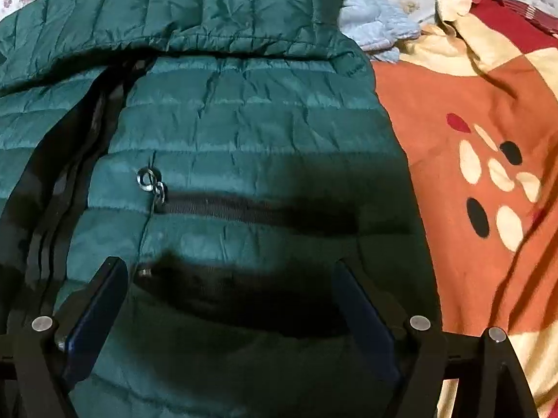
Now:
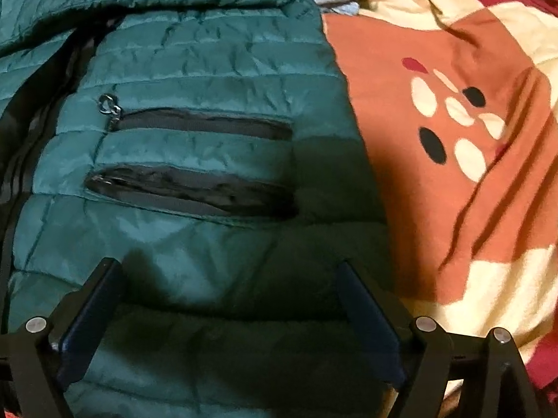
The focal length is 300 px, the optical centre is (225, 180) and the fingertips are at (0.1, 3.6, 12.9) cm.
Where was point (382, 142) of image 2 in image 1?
[435, 222]
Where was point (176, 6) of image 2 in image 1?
[215, 52]
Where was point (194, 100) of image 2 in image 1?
[251, 183]
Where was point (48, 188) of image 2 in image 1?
[87, 277]
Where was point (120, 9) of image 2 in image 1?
[151, 51]
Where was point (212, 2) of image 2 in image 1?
[257, 51]
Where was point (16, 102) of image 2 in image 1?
[38, 158]
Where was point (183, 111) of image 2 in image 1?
[242, 198]
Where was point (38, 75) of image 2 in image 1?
[61, 128]
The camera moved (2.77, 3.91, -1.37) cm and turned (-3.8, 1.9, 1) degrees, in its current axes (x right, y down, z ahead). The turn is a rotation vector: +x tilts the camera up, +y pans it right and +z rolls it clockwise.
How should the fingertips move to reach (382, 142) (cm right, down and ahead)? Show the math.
Same point in image 1: (435, 222)
Lens distortion: too large to triangulate
Estimated depth ≈ 17.8 cm
Right of the camera ≈ 10.3 cm
Down from the camera ≈ -2.5 cm
From the fingertips = (right, down, depth) − fingertips = (10.3, -2.5, 17.8) − (0.1, 3.6, 12.9) = (10.2, -6.1, 4.9) cm
If I closed now, would that point be between the fingertips? no
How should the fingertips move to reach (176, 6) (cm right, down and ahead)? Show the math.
Same point in image 1: (215, 52)
Lens distortion: too large to triangulate
Estimated depth ≈ 24.6 cm
Right of the camera ≈ -4.6 cm
Down from the camera ≈ -16.4 cm
From the fingertips = (right, down, depth) − fingertips = (-4.6, -16.4, 24.6) − (0.1, 3.6, 12.9) = (-4.7, -20.0, 11.7) cm
If I closed now, would that point be between the fingertips? no
